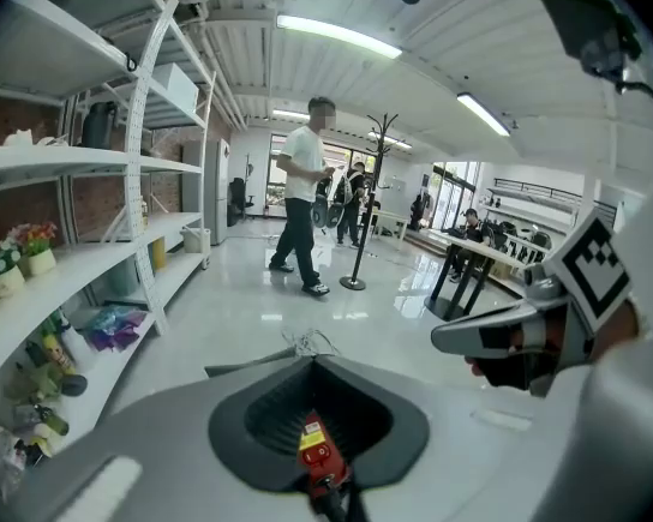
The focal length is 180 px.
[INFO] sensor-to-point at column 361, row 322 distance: 1.3 m.
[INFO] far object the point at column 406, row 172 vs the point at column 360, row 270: The point at column 406, row 172.
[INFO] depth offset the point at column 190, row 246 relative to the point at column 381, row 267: -1.1 m.
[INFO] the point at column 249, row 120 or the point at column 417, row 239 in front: The point at column 249, row 120.
